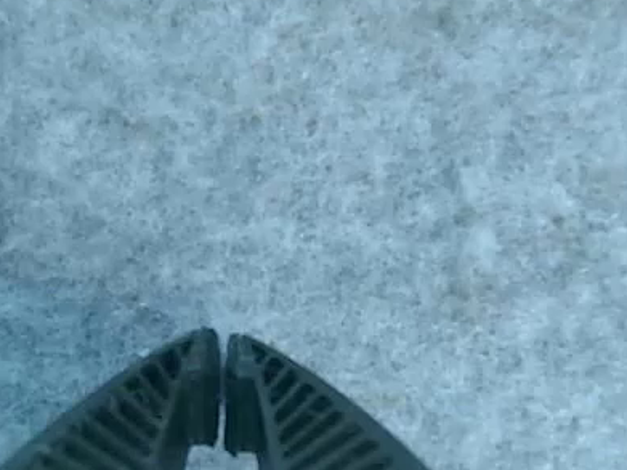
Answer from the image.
**What's the camera depth reading for point (162, 238), in cm? A rough figure will do. Leave out the unit.**
14

**I'd like the distance from the camera to point (162, 393). I need it in cm. A rough figure will do. Leave out the unit.**
11

**From the camera, how far is point (76, 295), in cm? A rough figure will do. Leave out the unit.**
14

**Which is nearer to the camera, would you say: point (169, 55) or point (209, 425)?**
point (209, 425)

**Camera-to-point (361, 159) range, in cm? A rough figure will do. Leave out the unit.**
14

**Estimate the camera's range to point (140, 286). I need it in cm. A rough figure will do. Leave out the unit.**
14

